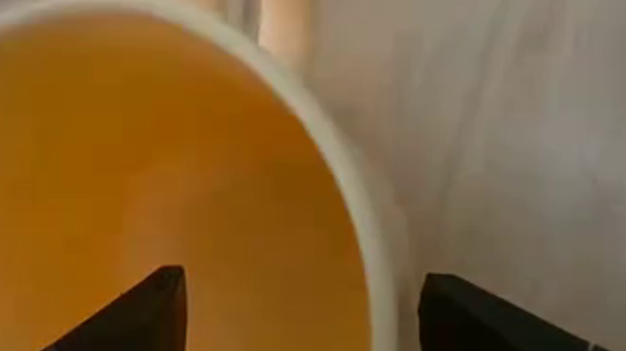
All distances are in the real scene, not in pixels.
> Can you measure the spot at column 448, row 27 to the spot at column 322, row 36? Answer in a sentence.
The distance from the spot at column 448, row 27 to the spot at column 322, row 36 is 32 mm.
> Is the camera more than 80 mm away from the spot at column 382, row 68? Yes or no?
yes
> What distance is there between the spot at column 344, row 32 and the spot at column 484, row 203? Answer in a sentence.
Measured in 3D, the distance from the spot at column 344, row 32 to the spot at column 484, row 203 is 56 mm.
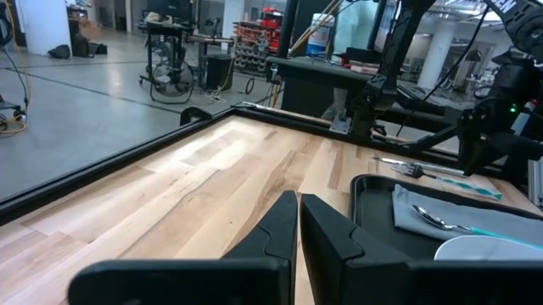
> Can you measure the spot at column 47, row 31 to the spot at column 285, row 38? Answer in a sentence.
The distance from the spot at column 47, row 31 to the spot at column 285, row 38 is 4936 mm.
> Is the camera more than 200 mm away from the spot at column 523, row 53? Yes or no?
yes
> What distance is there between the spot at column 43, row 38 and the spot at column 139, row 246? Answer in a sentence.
Measured in 3D, the distance from the spot at column 43, row 38 to the spot at column 139, row 246 is 5622 mm.
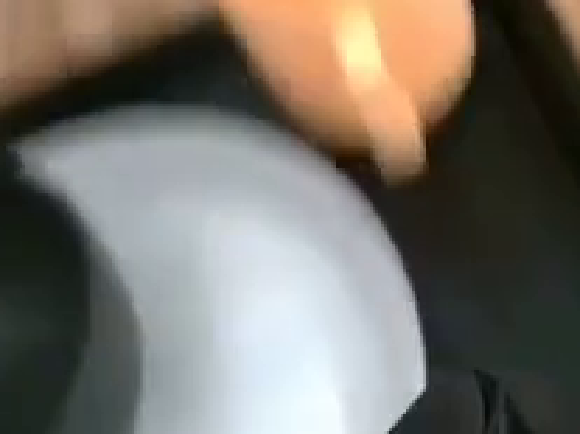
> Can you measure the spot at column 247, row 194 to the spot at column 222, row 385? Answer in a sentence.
The distance from the spot at column 247, row 194 to the spot at column 222, row 385 is 74 mm.
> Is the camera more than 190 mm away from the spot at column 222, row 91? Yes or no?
yes
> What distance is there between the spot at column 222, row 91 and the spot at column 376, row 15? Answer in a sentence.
Measured in 3D, the distance from the spot at column 222, row 91 to the spot at column 376, row 15 is 128 mm.
